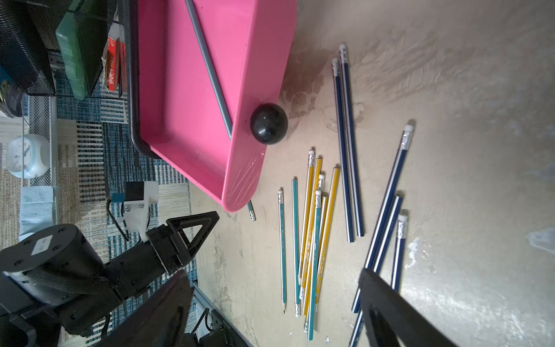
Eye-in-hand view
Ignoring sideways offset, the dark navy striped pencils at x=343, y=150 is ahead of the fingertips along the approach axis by 0.140 m.
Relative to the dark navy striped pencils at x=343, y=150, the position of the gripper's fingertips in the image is lower.
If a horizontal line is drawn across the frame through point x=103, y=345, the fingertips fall above it.
